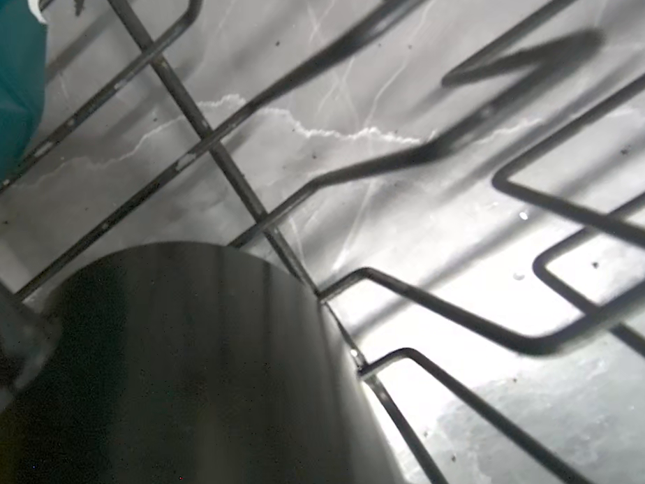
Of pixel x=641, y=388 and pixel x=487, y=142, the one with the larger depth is pixel x=641, y=388.
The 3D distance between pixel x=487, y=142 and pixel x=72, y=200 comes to 4.9 inches.
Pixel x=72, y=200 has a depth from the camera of 5.2 inches.
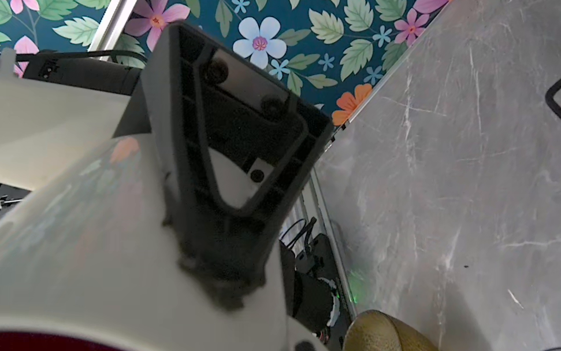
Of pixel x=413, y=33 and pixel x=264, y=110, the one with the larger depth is pixel x=413, y=33.
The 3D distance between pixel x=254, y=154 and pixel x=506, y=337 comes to 13.1 inches.
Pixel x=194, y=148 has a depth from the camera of 3.7 inches.
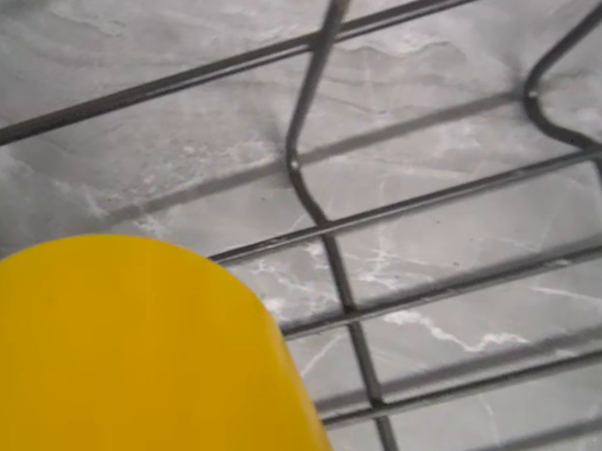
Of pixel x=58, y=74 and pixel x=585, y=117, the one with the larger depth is pixel x=585, y=117.
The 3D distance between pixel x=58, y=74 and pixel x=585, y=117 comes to 7.0 inches.
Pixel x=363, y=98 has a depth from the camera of 8.1 inches.
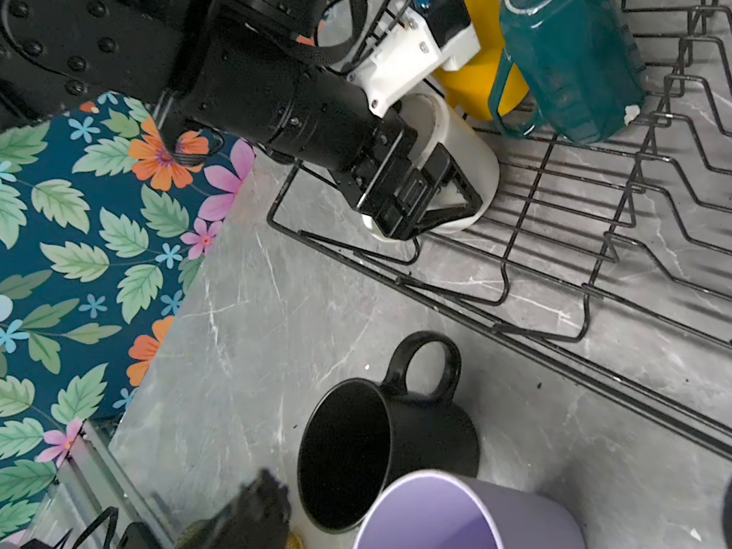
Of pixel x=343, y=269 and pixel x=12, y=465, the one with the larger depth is pixel x=12, y=465.
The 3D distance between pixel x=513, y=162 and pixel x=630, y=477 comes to 10.0 inches.
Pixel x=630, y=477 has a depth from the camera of 10.7 inches.
